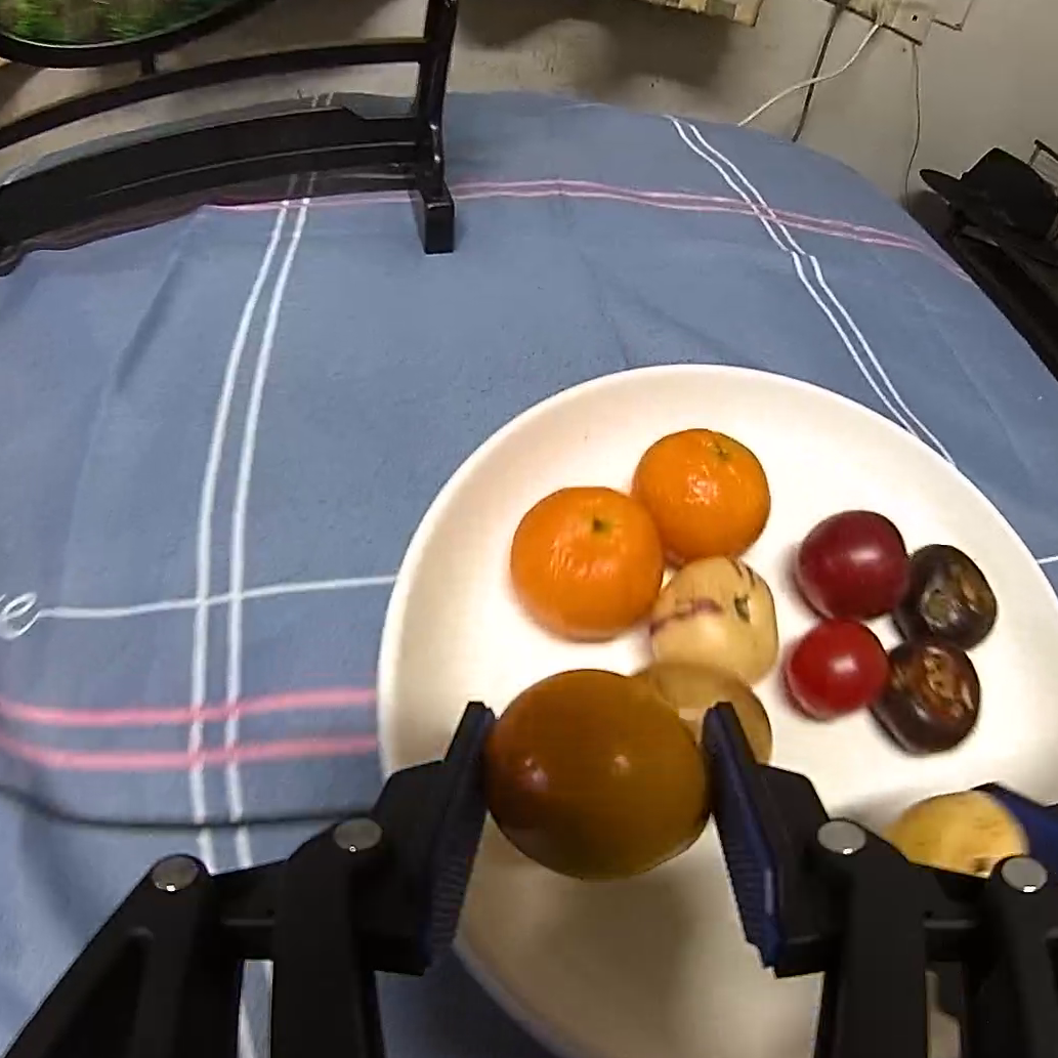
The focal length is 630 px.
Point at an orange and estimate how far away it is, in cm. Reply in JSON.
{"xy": [588, 564], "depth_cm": 17.2}
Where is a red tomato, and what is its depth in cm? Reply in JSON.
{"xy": [839, 666], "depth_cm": 17.9}
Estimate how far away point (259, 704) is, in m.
0.16
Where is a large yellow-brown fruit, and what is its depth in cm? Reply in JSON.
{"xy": [594, 772], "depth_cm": 9.5}
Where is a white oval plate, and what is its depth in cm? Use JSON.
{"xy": [639, 980], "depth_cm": 13.7}
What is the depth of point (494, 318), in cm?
28.0
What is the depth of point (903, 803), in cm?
18.4
